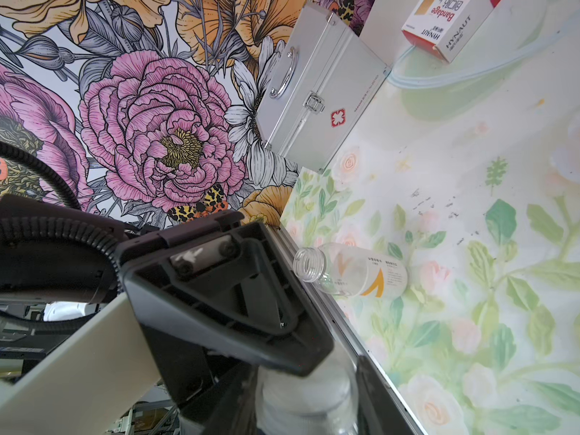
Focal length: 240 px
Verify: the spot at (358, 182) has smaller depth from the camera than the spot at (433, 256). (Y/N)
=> N
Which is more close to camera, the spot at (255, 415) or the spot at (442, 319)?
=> spot at (255, 415)
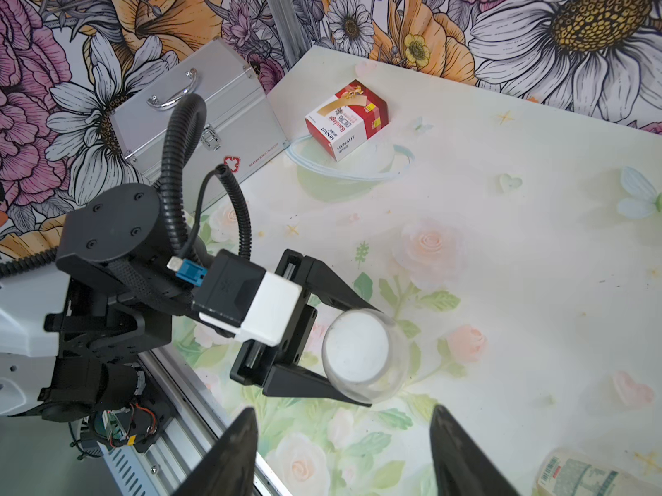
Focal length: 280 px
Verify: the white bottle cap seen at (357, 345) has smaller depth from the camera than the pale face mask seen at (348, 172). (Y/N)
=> Y
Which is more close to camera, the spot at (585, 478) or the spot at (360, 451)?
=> spot at (585, 478)
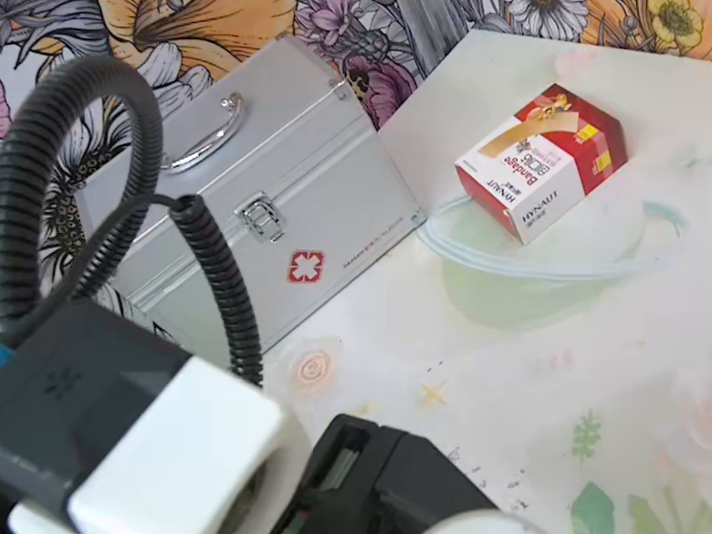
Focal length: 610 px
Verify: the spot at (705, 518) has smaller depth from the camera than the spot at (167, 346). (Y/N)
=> N
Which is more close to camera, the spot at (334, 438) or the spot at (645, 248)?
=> spot at (334, 438)
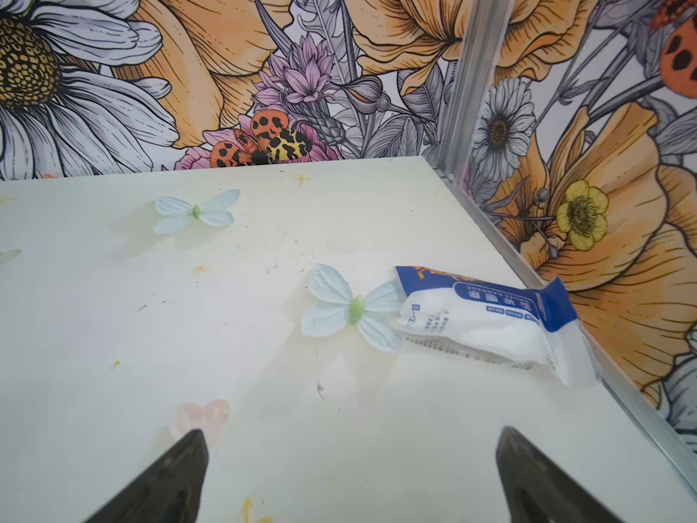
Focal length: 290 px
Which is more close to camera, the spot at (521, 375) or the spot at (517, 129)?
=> spot at (521, 375)
